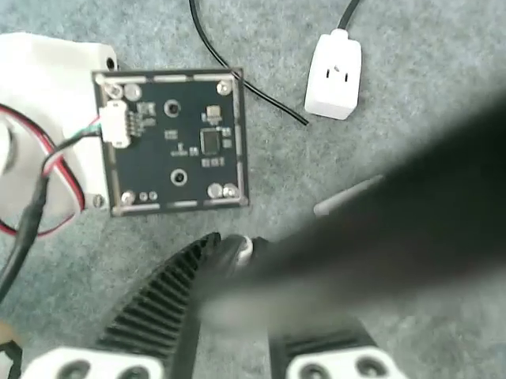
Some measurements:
1. 2cm wide hole, the white socket pass or not
A: No
B: Yes
A
2. Work out how far the white socket is from the camera's viewpoint.
A: 82cm
B: 43cm
C: 23cm
D: 12cm
C
3. What is the length of the white socket at its widest or tallest, whichever is longer?
A: 6cm
B: 11cm
A
